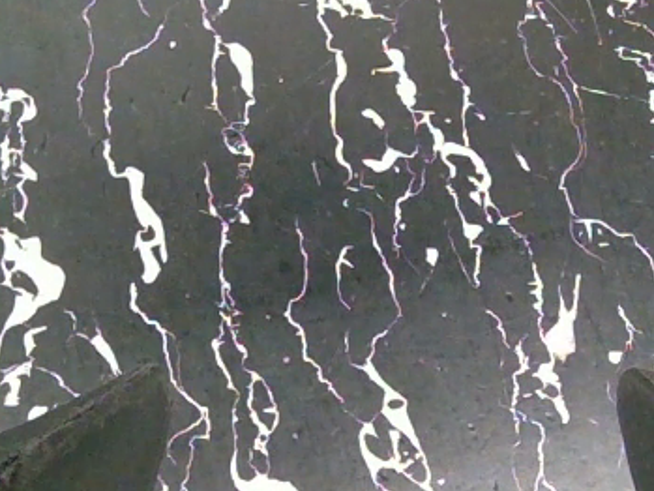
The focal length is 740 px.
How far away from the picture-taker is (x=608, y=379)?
1.000 feet

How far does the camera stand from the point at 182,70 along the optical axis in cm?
34.5

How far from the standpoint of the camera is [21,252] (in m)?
0.333

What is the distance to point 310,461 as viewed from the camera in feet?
1.006

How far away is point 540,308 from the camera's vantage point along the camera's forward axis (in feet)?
1.027

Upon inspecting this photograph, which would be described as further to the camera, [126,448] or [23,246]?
[23,246]

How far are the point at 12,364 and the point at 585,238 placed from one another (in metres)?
0.254

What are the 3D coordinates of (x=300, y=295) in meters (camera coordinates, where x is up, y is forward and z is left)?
(-0.022, 0.321, 0.011)

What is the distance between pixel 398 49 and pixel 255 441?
0.610ft

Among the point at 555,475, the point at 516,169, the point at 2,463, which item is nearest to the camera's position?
the point at 2,463

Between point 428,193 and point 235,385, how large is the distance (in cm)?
11.8

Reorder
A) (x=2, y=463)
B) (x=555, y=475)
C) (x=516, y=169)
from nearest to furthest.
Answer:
1. (x=2, y=463)
2. (x=555, y=475)
3. (x=516, y=169)

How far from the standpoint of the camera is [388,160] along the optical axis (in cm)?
33.1

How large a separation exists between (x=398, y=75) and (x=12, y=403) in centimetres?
22.1

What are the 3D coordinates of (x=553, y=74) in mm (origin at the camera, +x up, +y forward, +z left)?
(79, 334, -104)

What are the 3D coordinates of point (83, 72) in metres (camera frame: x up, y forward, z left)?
(0.078, 0.348, 0.109)

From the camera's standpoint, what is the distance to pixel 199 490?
0.307 metres

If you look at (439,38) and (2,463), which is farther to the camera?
(439,38)

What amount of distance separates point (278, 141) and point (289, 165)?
12 millimetres

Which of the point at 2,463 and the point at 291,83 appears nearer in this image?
the point at 2,463

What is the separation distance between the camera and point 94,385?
1.047ft

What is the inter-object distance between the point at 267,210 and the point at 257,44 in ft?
0.257

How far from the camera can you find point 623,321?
309mm
